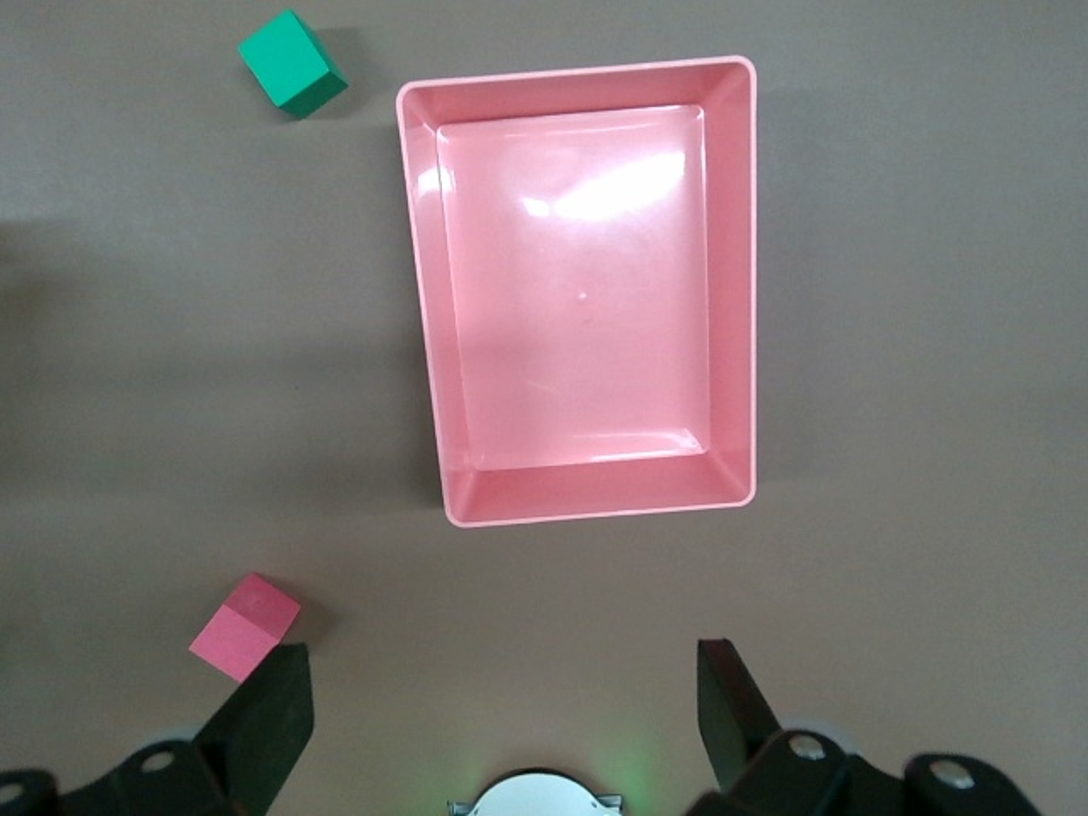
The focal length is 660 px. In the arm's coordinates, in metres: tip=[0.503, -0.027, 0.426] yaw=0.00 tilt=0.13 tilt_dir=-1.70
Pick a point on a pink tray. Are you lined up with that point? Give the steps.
Pink tray: pixel (578, 504)
Spot straight below the gripper: (538, 361)
Gap right in the picture ≈ 0.032 m
Gap up in the picture ≈ -0.102 m
Picture right, in the arm's axes = (cos(yaw), sin(yaw)) = (cos(0.00), sin(0.00)) = (1.000, 0.000)
Picture up, in the arm's axes = (-sin(yaw), cos(yaw)) = (0.000, 1.000)
Move = gap right · picture right + gap up · picture up = 0.032 · (1.000, 0.000) + (-0.102) · (0.000, 1.000) = (0.032, -0.102) m
New position = tip + move = (0.503, -0.027) + (0.032, -0.102) = (0.535, -0.129) m
Distance to move = √(0.032² + (-0.102)²) = 0.107 m
Lined up (within 0.02 m)? 0.107 ≥ 0.02, so no
